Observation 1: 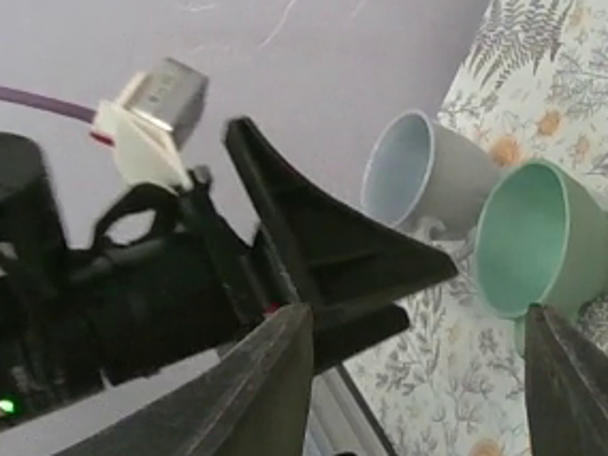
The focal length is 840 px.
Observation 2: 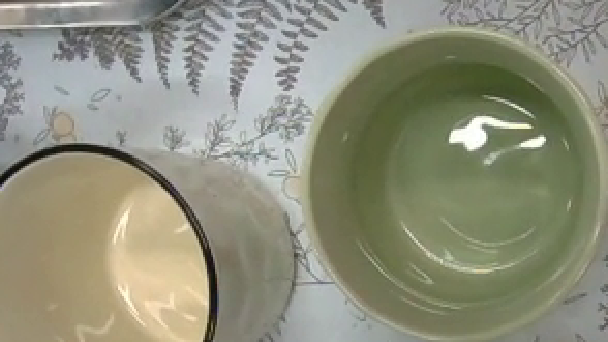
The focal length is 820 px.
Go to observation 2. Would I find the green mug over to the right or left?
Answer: Right.
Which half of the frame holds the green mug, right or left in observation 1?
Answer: Right.
